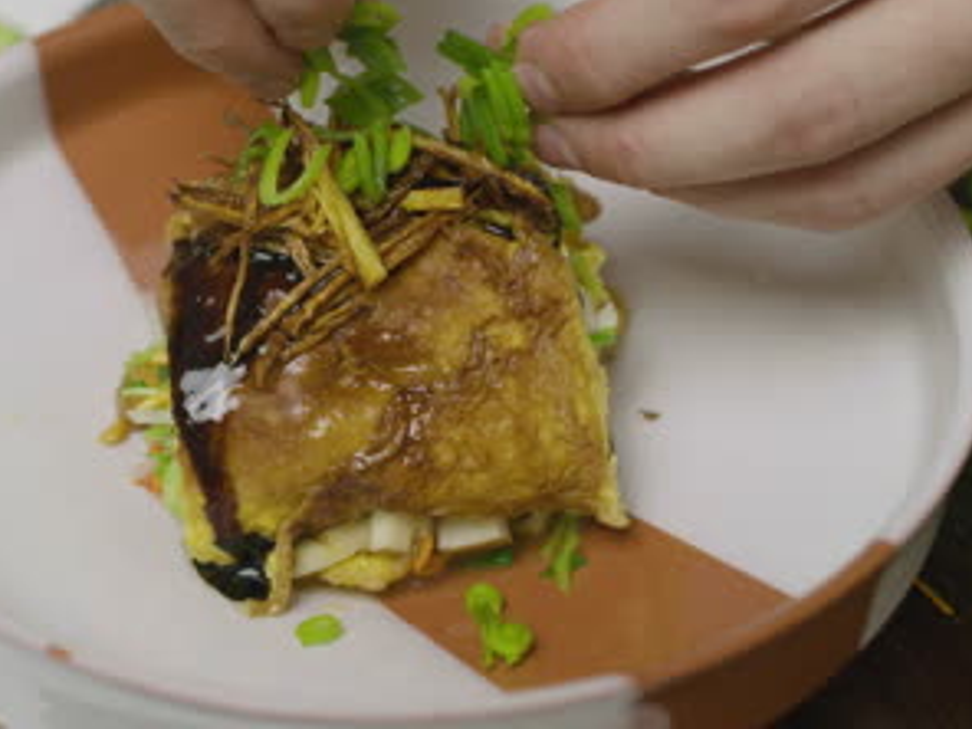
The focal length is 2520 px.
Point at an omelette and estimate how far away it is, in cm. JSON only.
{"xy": [379, 339], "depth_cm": 46.2}
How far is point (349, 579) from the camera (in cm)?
46.2
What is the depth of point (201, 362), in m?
0.46
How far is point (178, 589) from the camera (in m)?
0.46
